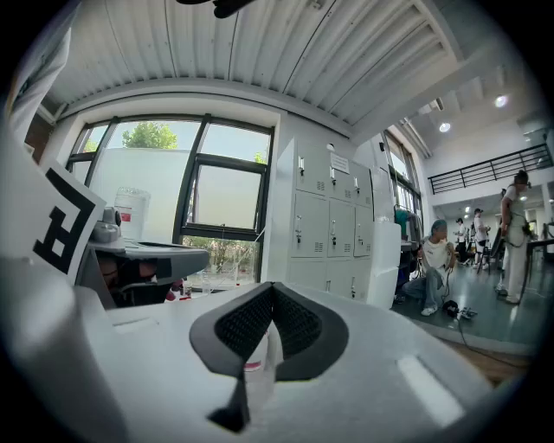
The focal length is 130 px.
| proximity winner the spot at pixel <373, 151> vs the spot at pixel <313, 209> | the spot at pixel <313, 209> |
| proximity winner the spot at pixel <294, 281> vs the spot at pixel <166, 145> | the spot at pixel <294, 281> |
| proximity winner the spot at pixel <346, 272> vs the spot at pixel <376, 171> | the spot at pixel <346, 272> |
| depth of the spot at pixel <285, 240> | 85 cm |
